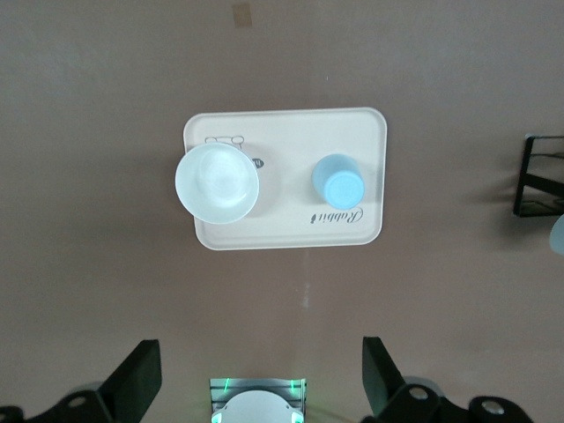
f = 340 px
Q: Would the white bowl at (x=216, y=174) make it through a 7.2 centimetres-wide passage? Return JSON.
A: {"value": false}
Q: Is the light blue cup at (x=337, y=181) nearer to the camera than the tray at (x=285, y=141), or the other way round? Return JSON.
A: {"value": "light blue cup"}
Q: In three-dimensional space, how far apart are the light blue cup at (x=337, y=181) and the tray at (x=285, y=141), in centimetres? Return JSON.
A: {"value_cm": 12.0}
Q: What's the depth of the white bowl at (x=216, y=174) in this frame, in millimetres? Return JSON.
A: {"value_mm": 522}
